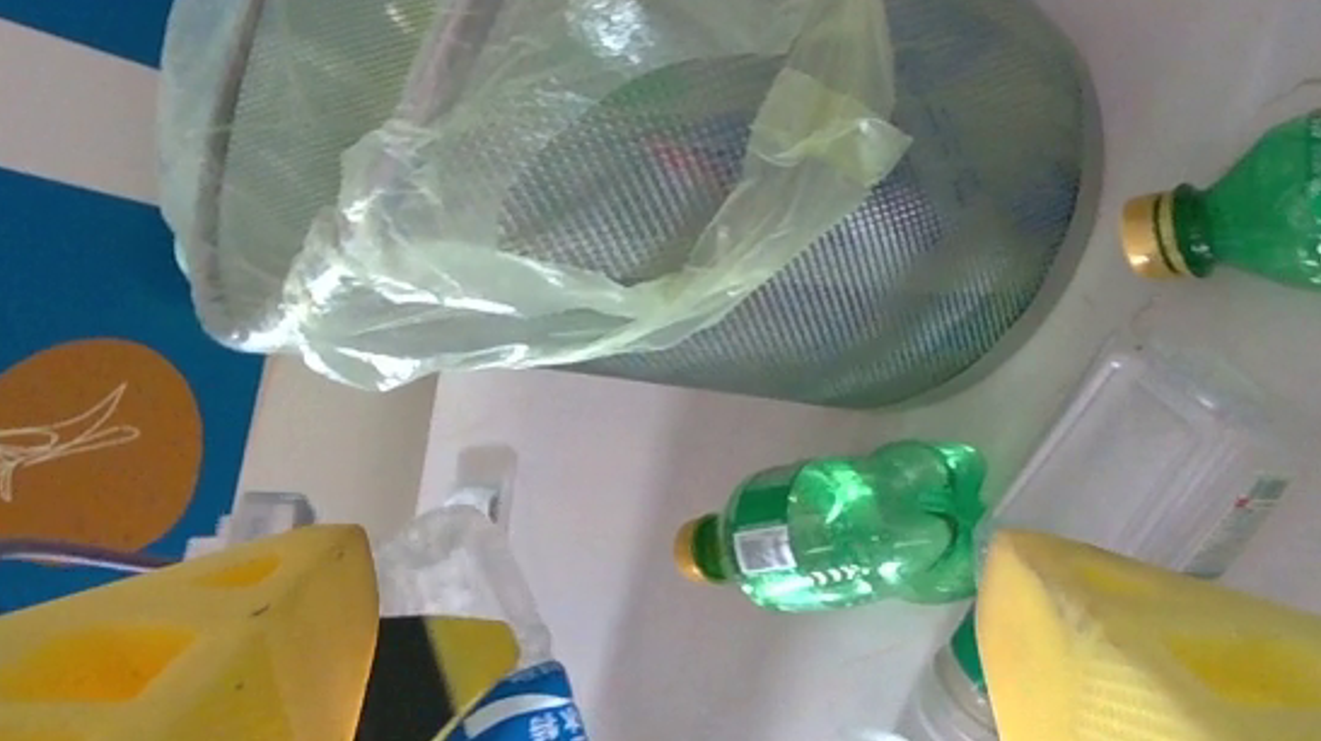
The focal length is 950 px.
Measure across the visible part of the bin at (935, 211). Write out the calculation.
Physical size ≈ 37.7 cm
Opposite edges: (174, 6), (1072, 45)
Size in the image = √((1072 - 174)² + (45 - 6)²) = 899 px
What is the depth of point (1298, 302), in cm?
31.3
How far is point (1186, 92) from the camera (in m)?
0.36
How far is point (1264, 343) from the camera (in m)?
0.32
